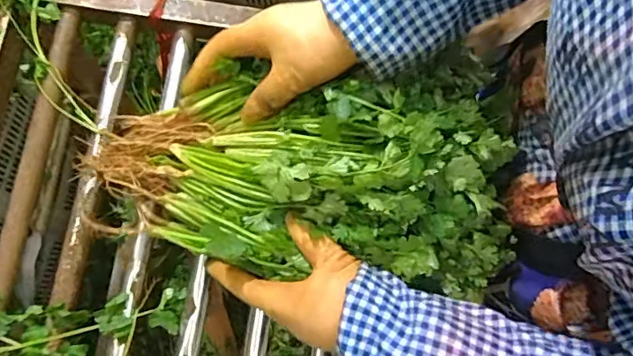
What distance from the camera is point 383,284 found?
37.9 cm

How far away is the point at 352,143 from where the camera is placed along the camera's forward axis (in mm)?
411

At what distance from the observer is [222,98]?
43.9 cm

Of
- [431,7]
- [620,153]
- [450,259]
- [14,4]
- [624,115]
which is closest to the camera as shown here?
[624,115]

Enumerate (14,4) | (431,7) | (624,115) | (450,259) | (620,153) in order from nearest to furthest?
(624,115) < (620,153) < (431,7) < (450,259) < (14,4)

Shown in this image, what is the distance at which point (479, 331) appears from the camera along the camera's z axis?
0.346m

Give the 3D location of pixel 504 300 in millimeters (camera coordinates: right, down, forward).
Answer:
(174, 114, 481)

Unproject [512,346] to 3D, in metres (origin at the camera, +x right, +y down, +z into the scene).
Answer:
(0.128, 0.110, 0.339)

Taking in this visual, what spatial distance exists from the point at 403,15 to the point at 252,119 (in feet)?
0.475

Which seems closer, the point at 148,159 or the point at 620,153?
the point at 620,153

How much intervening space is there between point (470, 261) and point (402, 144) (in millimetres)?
117

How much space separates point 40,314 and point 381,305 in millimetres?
307

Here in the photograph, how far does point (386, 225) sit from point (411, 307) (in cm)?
6.8

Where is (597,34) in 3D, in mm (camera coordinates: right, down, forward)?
(138, -70, 253)

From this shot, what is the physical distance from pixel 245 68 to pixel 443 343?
263 mm

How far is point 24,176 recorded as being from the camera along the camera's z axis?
1.631 feet

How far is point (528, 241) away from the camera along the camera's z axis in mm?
450

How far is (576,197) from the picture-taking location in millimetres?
292

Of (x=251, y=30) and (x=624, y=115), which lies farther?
(x=251, y=30)

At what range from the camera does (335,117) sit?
40.3 cm

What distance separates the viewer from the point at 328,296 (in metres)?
0.381

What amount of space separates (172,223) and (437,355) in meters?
0.254
